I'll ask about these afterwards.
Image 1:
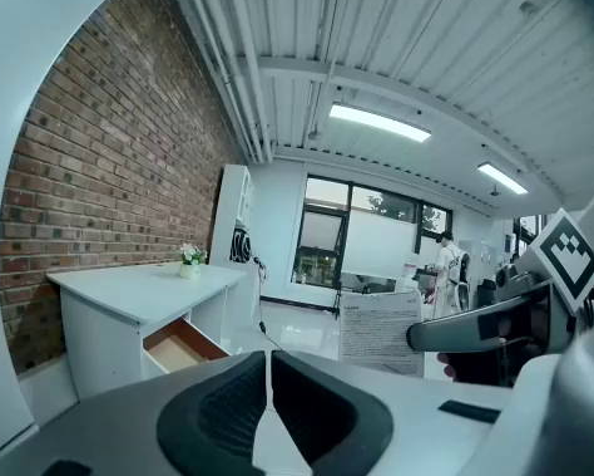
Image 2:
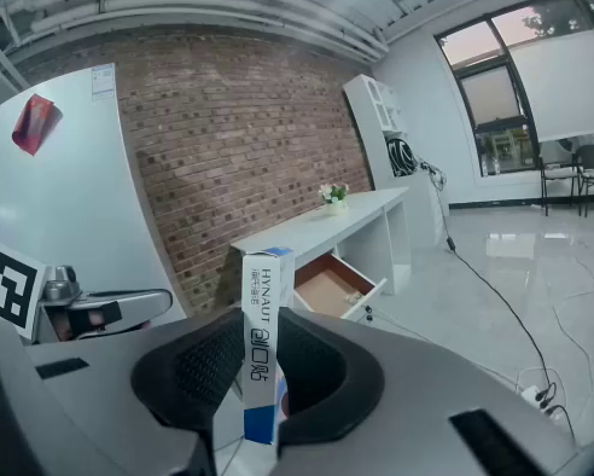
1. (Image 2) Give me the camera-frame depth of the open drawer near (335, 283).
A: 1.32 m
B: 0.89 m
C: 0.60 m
B
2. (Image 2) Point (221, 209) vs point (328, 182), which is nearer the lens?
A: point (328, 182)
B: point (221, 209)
B
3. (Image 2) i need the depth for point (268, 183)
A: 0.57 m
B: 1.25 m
B
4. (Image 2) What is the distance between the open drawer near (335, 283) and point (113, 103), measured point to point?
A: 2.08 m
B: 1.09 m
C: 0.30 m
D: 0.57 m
B
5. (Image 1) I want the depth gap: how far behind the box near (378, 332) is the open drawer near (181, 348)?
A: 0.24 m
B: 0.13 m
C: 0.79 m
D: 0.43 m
D
